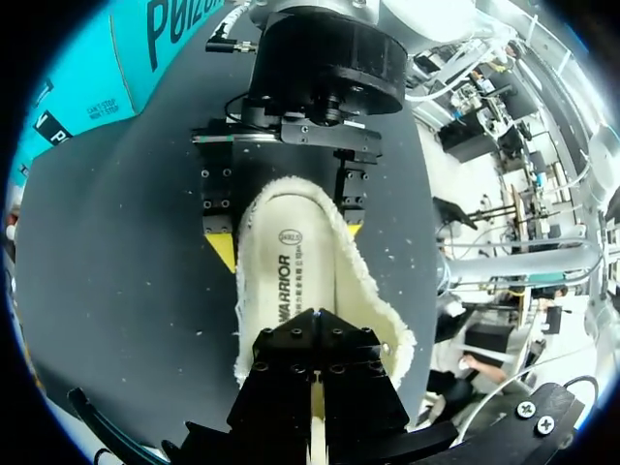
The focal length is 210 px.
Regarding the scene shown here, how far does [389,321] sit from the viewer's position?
10.3 centimetres

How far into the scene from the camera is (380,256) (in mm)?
225

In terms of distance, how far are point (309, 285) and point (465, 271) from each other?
0.937 metres

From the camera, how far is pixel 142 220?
0.129 metres

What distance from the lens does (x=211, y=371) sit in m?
0.135

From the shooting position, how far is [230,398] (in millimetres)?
135

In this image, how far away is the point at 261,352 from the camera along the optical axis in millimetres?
73

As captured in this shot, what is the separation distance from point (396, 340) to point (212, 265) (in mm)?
145

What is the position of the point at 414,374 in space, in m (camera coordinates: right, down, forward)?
(0.150, 0.208, 0.234)

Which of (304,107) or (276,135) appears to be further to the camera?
(276,135)

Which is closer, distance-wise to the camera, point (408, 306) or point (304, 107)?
point (304, 107)

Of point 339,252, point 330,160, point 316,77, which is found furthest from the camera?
point 330,160

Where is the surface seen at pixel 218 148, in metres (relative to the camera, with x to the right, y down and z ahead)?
(-0.059, -0.054, 0.107)

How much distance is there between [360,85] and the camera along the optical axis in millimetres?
66

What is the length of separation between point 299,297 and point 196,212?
11.1cm

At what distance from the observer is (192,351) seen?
0.433 ft

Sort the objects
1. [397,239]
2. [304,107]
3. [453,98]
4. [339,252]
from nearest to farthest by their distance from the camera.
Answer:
1. [304,107]
2. [339,252]
3. [397,239]
4. [453,98]

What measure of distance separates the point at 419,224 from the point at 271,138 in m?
0.239

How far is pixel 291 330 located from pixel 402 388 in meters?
0.266

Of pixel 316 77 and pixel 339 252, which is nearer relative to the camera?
pixel 316 77

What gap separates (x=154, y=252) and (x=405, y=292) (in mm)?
276

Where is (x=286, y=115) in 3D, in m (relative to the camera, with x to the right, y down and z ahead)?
(-0.018, -0.075, 0.109)

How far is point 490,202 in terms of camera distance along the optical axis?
7.344 feet
